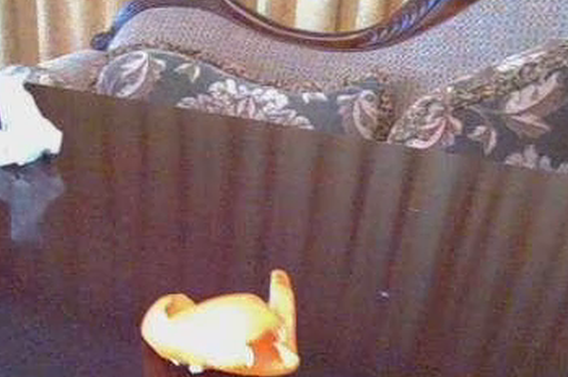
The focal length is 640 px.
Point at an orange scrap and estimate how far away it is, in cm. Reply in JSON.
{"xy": [222, 330], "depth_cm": 22.5}
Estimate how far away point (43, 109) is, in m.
0.51
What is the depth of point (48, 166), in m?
0.40
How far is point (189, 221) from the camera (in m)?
0.34
